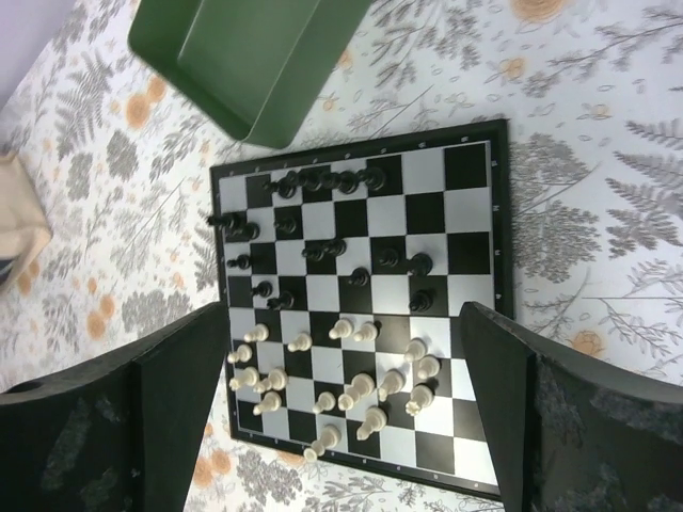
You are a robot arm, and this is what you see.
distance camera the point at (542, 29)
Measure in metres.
0.287 metres.

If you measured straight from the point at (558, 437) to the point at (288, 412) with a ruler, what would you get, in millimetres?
347 millimetres.

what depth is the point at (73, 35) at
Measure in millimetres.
526 millimetres.

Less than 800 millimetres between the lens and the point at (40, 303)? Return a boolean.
True

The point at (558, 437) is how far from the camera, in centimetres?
8.2 centimetres.

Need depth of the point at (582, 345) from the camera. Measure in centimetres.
29.3 centimetres.

